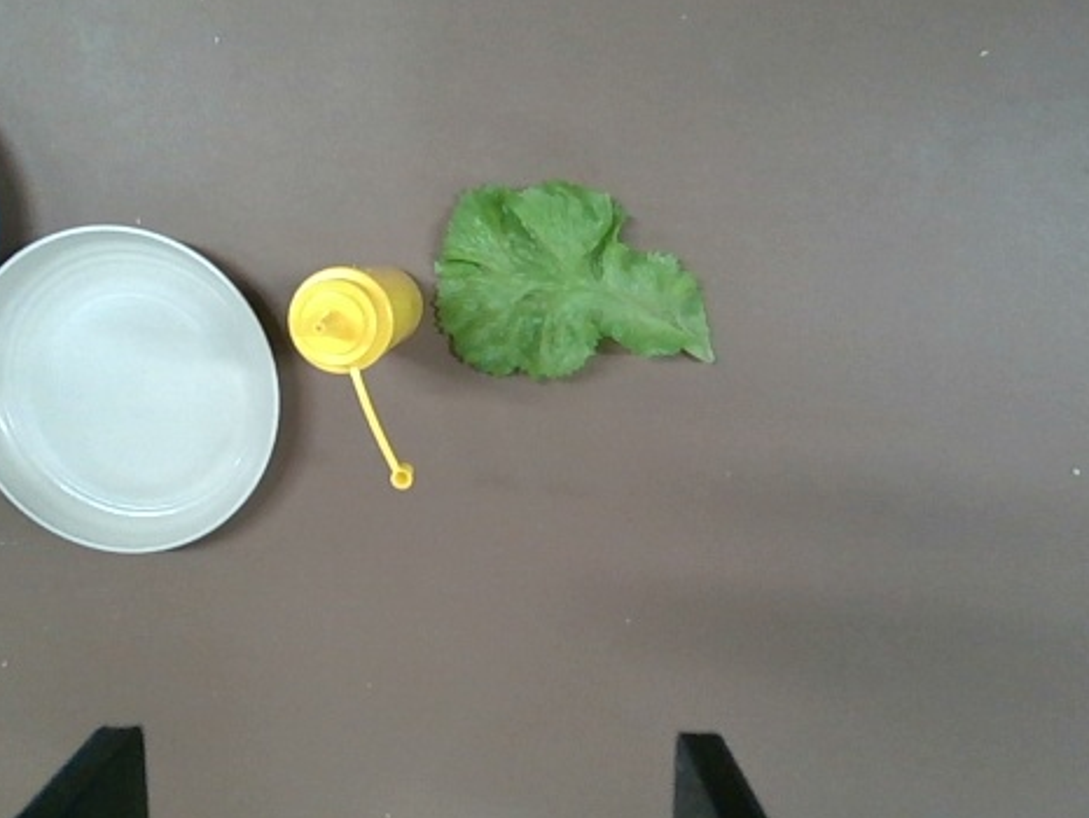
Not the length, the width: how wide is the green lettuce leaf located at column 543, row 279? Tell me briefly.
Answer: Somewhere near 5.7 inches.
what's the real distance the green lettuce leaf located at column 543, row 279 to the yellow squeeze bottle located at column 349, row 314
Tell me briefly.
Answer: Approximately 6.4 inches.
Could you estimate how far the green lettuce leaf located at column 543, row 279 is from the camera? Tell me briefly.
Answer: Somewhere near 20.4 inches.
In this picture, how far from the camera is the yellow squeeze bottle located at column 349, row 314? Tell me briefly.
Answer: It's about 15.3 inches away.
